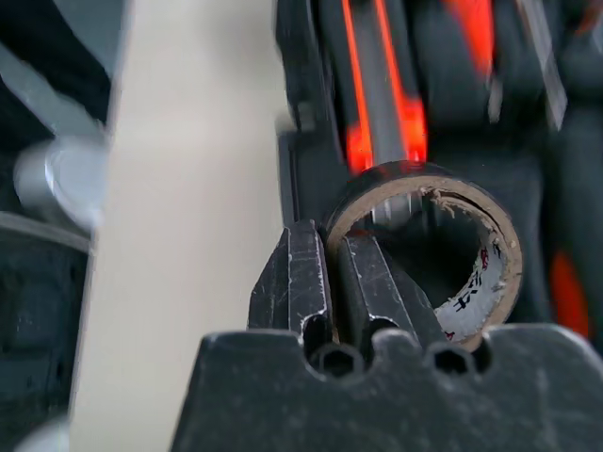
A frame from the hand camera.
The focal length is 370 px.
measured depth of point (252, 294):
7 cm.
point (447, 279) to point (252, 294) dist:
6 cm.
direct distance point (342, 63)–point (570, 74):
8 cm.
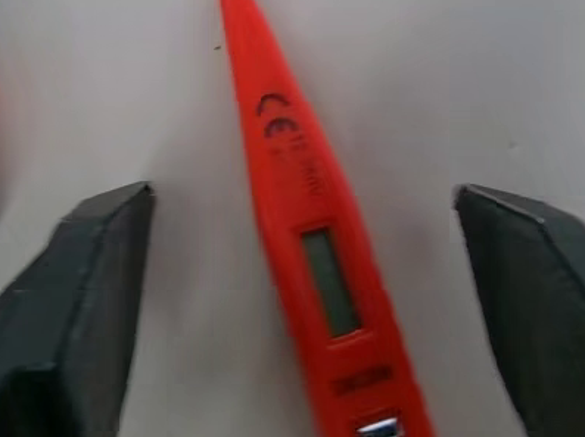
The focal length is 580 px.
measured depth of point (395, 189):
11 cm.
point (352, 102) to the orange tester screwdriver at (305, 224) dist:
3 cm.
direct distance point (258, 115)–point (395, 189):
3 cm.
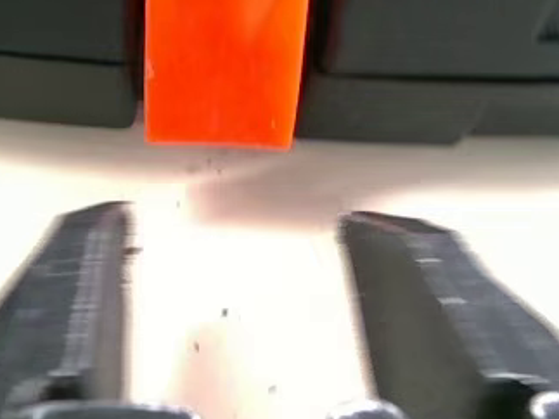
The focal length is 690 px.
measured depth of the orange latch at (227, 38):
12 cm.
the orange latch at (227, 38) to point (192, 260) dist:
5 cm.
direct distance point (206, 393)–point (466, 347):
7 cm.
